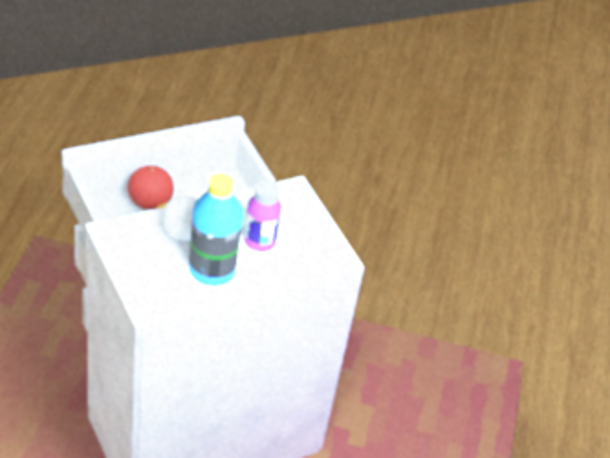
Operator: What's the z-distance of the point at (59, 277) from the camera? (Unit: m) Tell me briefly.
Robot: Maybe 1.96 metres.
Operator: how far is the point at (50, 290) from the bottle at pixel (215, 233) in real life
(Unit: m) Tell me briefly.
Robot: Close to 0.64 metres.
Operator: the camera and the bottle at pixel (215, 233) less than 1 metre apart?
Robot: no
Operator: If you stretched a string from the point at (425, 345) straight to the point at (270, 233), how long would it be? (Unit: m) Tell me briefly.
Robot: About 0.56 metres apart.
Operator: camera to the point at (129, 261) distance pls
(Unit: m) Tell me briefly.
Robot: It's 1.46 metres away.
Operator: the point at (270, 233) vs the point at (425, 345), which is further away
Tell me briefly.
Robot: The point at (425, 345) sits farther back.
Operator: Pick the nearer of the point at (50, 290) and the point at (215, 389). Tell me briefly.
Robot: The point at (215, 389) is nearer.
